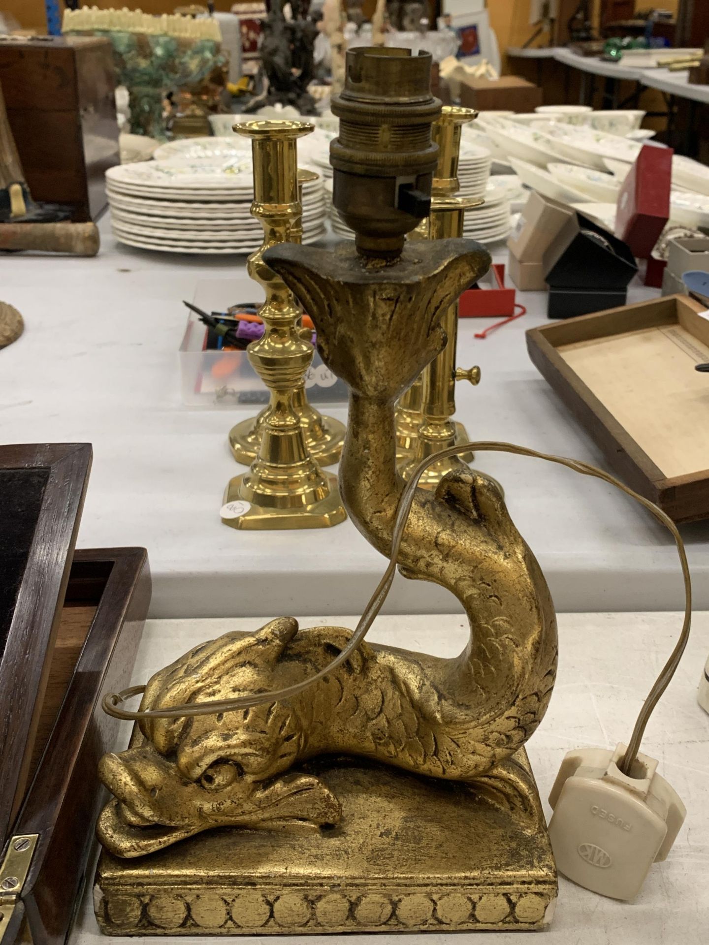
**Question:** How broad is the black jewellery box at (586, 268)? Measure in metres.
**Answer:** 0.08

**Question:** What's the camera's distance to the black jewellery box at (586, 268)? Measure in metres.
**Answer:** 1.23

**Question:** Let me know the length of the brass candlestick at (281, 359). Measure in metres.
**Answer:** 0.27

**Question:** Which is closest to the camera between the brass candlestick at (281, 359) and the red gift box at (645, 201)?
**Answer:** brass candlestick

